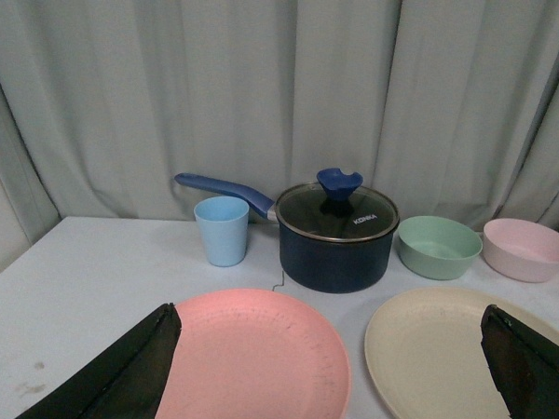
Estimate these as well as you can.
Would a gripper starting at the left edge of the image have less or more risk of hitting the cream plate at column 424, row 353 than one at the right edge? Less.
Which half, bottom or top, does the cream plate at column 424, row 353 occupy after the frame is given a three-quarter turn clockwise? Top.
